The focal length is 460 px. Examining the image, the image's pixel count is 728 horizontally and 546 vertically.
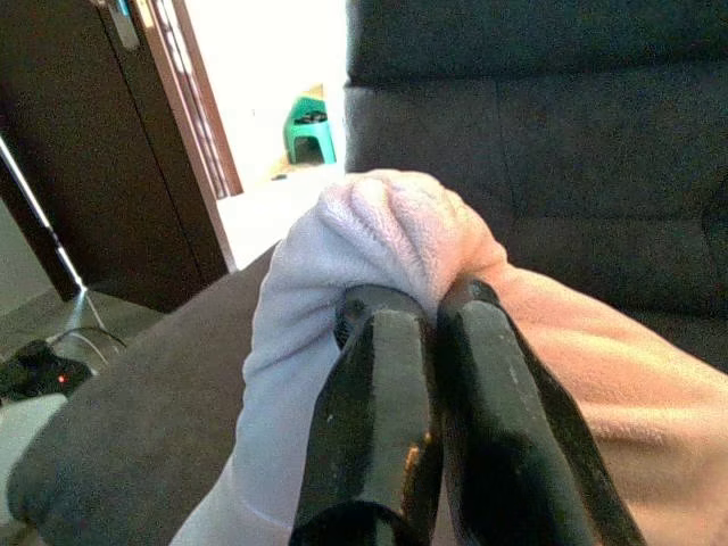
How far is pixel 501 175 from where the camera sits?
0.618 m

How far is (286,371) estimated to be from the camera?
117 mm

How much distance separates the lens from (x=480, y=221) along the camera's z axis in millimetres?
113

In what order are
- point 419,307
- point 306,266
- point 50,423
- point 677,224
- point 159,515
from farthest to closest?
point 677,224 → point 50,423 → point 159,515 → point 306,266 → point 419,307

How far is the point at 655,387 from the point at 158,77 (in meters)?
1.139

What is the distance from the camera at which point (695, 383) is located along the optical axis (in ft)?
0.365

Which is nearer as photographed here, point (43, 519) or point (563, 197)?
point (43, 519)

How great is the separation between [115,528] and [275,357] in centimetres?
32.0

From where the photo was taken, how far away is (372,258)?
0.094 m

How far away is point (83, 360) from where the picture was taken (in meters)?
0.869

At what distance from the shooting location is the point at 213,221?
1180mm

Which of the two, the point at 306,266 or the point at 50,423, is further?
the point at 50,423

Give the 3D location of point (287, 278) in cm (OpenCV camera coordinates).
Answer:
(-1.9, 0.3, 11.1)

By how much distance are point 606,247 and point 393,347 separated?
0.595 meters

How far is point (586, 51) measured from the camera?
0.564 m

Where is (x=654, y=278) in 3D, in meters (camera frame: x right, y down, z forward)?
(0.360, 0.014, 0.564)

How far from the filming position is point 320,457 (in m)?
0.060

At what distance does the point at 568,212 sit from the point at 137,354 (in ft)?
1.749

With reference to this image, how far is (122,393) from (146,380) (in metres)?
0.021

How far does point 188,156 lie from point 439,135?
2.292ft

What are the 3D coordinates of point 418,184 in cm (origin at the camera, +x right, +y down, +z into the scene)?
(1.2, -1.8, 10.2)

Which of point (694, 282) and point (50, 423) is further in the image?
point (694, 282)

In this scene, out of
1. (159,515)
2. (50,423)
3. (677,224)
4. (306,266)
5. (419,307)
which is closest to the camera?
(419,307)
